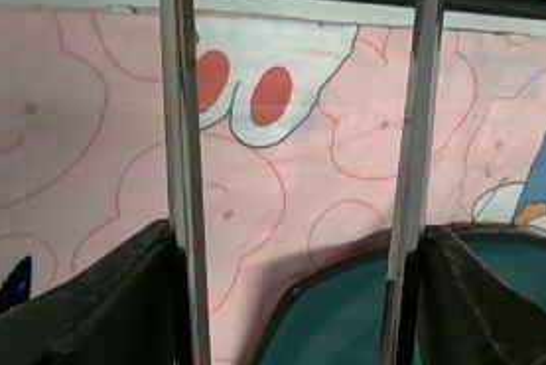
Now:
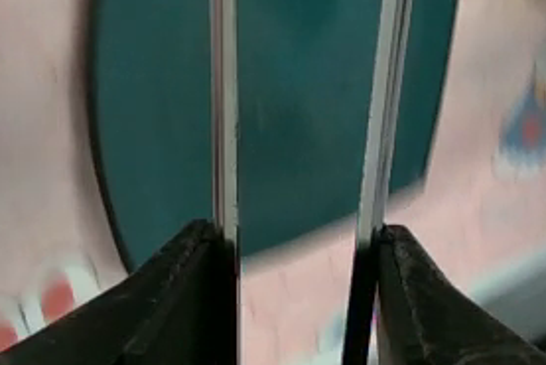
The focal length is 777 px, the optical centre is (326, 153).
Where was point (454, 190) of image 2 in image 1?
out of view
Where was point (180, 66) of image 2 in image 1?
out of view
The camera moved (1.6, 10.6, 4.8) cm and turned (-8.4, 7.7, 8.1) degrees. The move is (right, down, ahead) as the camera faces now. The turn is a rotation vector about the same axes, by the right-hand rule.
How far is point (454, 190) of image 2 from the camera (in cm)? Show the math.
In image 1: out of view, so can't triangulate
Depth by eye ≈ 46.6 cm
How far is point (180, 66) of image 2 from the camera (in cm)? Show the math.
In image 1: out of view, so can't triangulate
Depth by eye ≈ 28.3 cm
